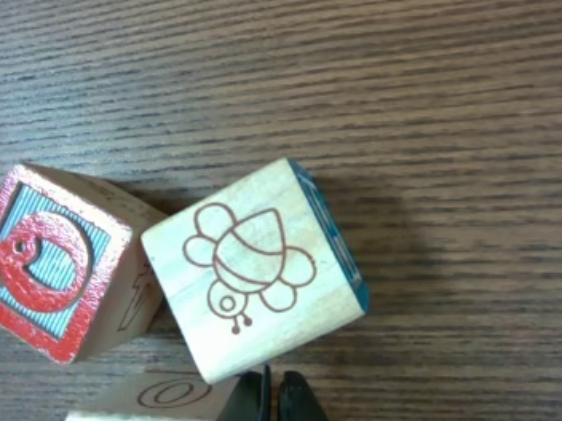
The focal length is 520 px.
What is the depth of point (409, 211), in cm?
11.2
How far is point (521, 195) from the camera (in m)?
0.108
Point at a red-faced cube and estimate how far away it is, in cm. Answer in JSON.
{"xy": [59, 279], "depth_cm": 9.7}
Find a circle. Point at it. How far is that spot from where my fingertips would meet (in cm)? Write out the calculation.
Where the fingertips would meet: pixel (271, 395), depth ~ 9.5 cm
Circle: pixel (173, 393), depth ~ 10.5 cm
Ahead = object depth - fingertip depth = 10.5 - 9.5 = 1.0 cm
Right of the fingertips ~ -2.0 cm
Down from the fingertips ~ 0.3 cm
Distance = sqrt(ahead**2 + right**2 + down**2) = sqrt(1.0**2 + (-2.0)**2 + 0.3**2) = 2.3 cm
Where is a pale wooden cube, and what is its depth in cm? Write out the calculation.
Position in the image: (251, 260)
Edges: (216, 195), (293, 349)
Size in the image = sqrt((293 - 216)**2 + (349 - 195)**2) = 172 px
Real size ~ 2.9 cm
Depth = focal length * real size / size in the image = 520 * 2.9 / 172 = 8.8 cm
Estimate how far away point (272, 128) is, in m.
0.120
